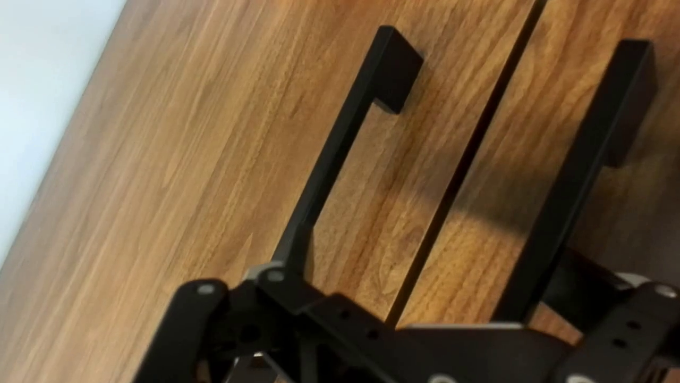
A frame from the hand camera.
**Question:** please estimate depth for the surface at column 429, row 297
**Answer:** About 17.7 cm.

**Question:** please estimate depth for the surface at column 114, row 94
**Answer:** About 50.0 cm.

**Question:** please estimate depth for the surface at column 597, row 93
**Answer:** About 12.9 cm.

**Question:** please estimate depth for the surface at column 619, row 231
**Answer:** About 14.2 cm.

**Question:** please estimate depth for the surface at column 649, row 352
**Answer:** About 8.2 cm.

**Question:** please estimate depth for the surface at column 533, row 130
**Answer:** About 17.1 cm.

